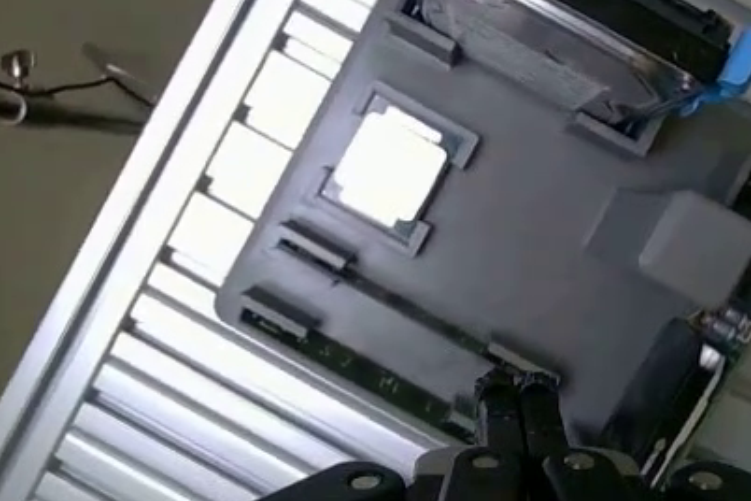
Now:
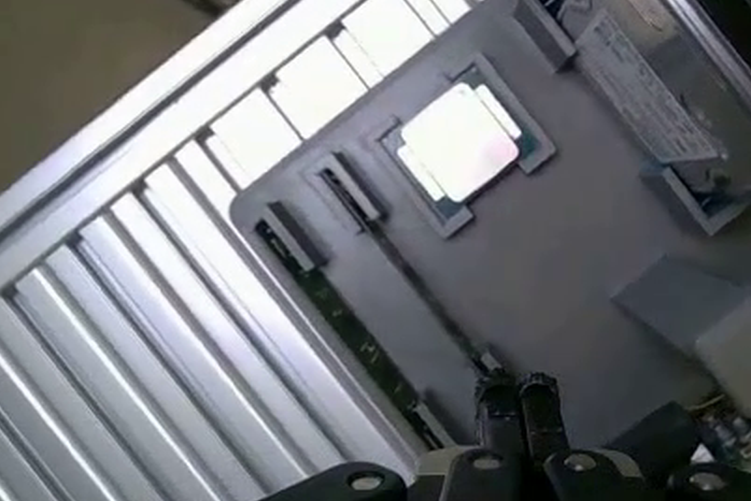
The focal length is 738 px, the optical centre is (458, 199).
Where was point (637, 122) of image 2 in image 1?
[535, 84]
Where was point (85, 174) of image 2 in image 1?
[77, 331]
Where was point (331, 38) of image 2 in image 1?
[242, 120]
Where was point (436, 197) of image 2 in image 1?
[390, 223]
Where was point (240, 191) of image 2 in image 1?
[218, 290]
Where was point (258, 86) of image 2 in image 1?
[196, 190]
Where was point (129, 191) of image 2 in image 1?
[122, 331]
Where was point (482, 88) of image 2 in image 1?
[391, 110]
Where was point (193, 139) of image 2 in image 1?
[158, 261]
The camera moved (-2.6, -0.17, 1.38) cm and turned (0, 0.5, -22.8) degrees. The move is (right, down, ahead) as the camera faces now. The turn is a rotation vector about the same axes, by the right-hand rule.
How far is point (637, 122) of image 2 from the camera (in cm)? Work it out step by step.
Same point in image 1: (535, 84)
Lens distortion: small
With the camera's turn undone = (535, 84) rotated by (0, -0.5, 22.8) degrees = (567, 122)
Shift in x = 567 - 637 = -70 px
Pixels from centre = 567 - 458 = 109 px
Depth = (focal length * move right - pixels from centre * move ahead) / shift = (738 * (-2.6) - 109 * 1.38) / (-70) = (-1918.8 - 150.42) / (-70) = -2069.22 / (-70) = 29.6 cm
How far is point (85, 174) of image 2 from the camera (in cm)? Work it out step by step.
Same point in image 1: (77, 331)
Lens distortion: small
With the camera's turn undone = (77, 331) rotated by (0, -0.5, 22.8) degrees = (47, 172)
Shift in x = 47 - 85 = -38 px
Pixels from centre = 47 - 458 = -411 px
Depth = (focal length * move right - pixels from centre * move ahead) / shift = (738 * (-2.6) - (-411) * 1.38) / (-38) = (-1918.8 - (-567.18)) / (-38) = -1351.62 / (-38) = 35.6 cm
